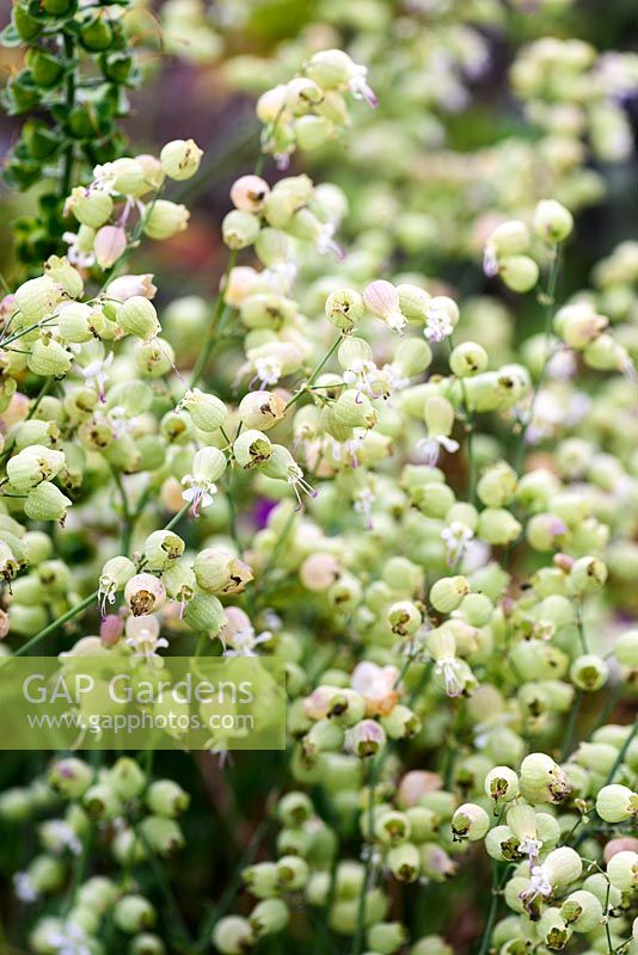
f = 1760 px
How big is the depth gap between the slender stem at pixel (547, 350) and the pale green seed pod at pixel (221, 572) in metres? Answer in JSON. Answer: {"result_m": 0.100}
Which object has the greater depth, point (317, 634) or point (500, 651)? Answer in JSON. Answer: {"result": "point (317, 634)"}
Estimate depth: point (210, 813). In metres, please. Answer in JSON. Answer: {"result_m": 0.649}
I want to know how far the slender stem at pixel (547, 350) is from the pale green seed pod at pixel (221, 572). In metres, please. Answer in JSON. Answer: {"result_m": 0.150}
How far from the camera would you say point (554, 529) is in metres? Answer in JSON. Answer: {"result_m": 0.518}
